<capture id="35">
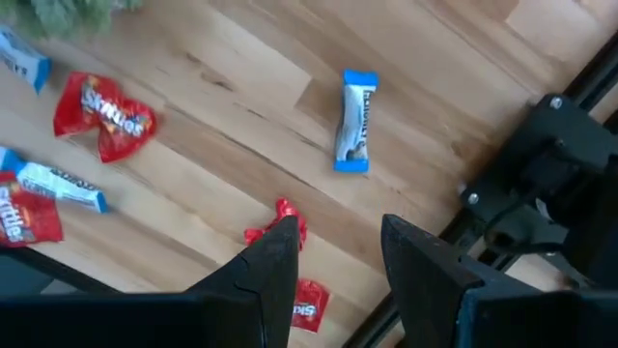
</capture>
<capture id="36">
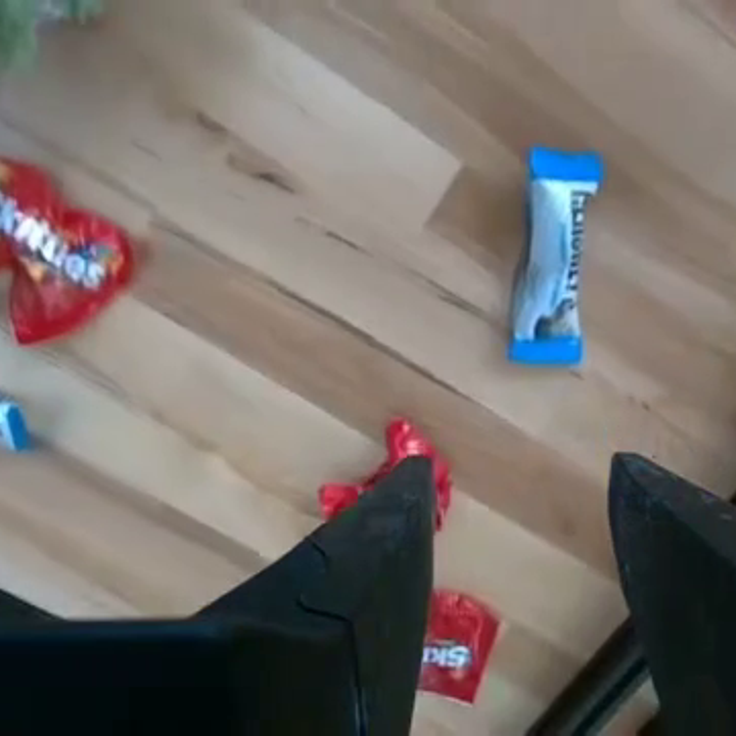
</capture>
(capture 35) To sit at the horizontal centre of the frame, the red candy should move right.
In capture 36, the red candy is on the left.
